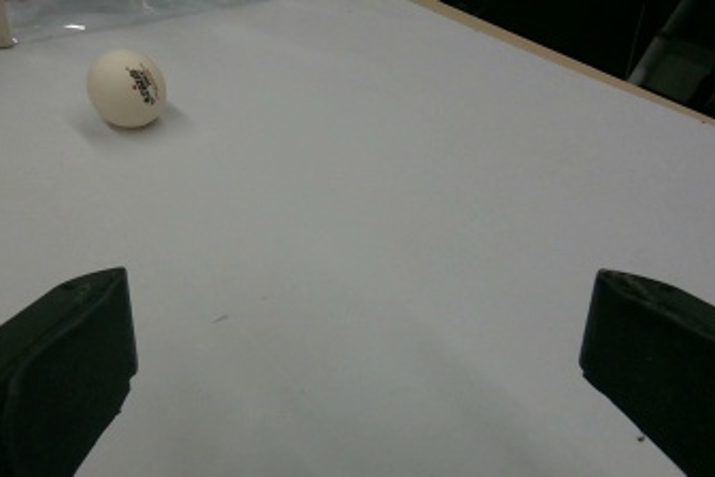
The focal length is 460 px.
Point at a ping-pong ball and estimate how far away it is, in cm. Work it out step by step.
Location: (126, 81)
Edges: (88, 88), (164, 88)
Size in pixels = 164 - 88 = 76 px
Actual size ≈ 3.8 cm
Distance = focal length × actual size / size in pixels = 460 × 3.8 / 76 = 23.0 cm
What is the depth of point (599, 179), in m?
0.277
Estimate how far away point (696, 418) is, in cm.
6.9
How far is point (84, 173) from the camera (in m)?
0.225
